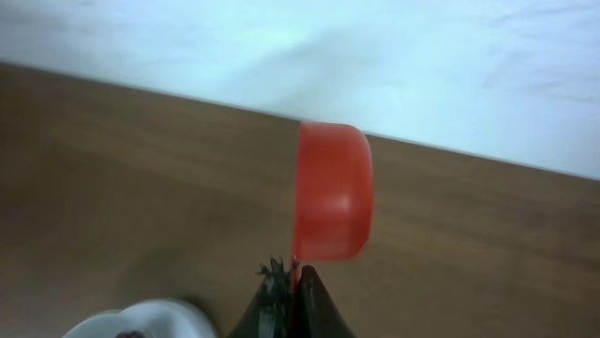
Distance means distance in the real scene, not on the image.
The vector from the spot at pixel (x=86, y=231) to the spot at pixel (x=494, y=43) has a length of 0.544 m.
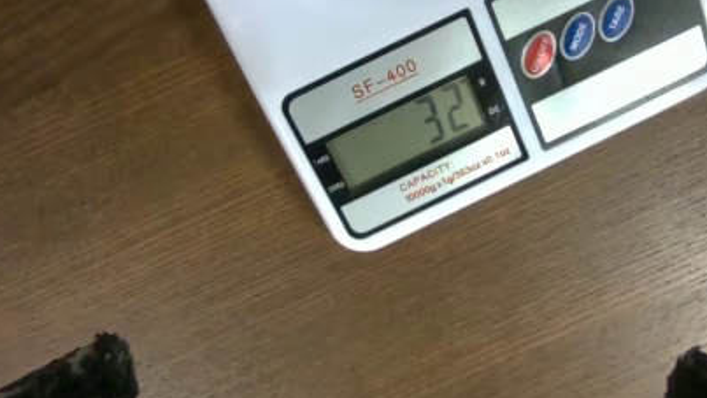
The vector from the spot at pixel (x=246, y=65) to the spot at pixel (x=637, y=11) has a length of 0.129 m.
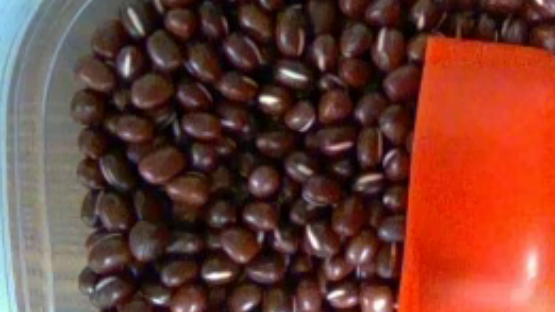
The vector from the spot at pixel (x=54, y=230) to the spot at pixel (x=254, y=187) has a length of 0.036 m.
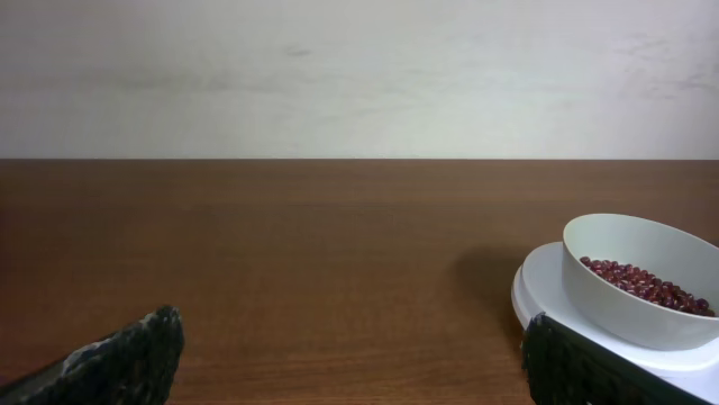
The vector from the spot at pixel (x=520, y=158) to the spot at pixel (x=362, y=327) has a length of 0.477 m.
